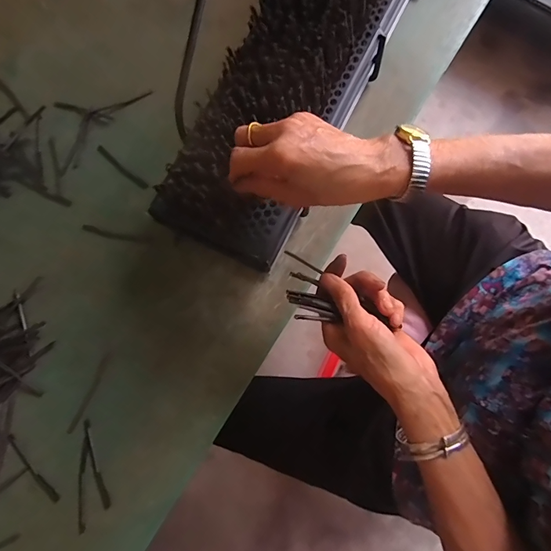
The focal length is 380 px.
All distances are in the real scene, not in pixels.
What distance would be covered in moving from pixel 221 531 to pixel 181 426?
673 millimetres

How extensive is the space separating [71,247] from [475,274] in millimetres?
541

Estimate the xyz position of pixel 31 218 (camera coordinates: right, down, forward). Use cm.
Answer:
(-33.1, -7.7, 51.8)

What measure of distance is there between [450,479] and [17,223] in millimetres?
582

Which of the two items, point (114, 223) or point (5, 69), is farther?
point (5, 69)

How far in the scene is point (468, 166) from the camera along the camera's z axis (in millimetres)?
312

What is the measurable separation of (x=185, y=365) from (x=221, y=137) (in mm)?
265

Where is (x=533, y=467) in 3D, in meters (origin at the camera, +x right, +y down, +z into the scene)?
(0.199, 0.148, 0.294)

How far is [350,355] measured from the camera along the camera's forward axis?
33.6 centimetres

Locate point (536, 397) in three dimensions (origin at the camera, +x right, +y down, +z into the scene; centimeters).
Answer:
(22.9, 10.7, 33.4)

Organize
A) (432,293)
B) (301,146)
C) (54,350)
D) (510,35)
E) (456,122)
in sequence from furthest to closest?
(510,35)
(456,122)
(432,293)
(54,350)
(301,146)

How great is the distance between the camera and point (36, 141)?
540mm

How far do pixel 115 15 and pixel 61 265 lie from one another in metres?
0.393

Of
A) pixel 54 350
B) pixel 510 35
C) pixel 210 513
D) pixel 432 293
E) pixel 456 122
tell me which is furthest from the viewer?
pixel 510 35

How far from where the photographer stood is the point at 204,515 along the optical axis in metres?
0.941

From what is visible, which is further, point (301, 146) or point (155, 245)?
point (155, 245)

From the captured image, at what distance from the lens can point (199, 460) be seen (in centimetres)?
42.7

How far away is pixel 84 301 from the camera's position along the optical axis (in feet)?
1.594

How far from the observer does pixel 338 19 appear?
1.360ft

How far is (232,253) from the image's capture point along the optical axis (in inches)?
16.94

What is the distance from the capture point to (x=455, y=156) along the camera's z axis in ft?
1.025

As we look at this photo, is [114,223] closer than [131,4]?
Yes

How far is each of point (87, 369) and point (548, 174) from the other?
52.1 centimetres
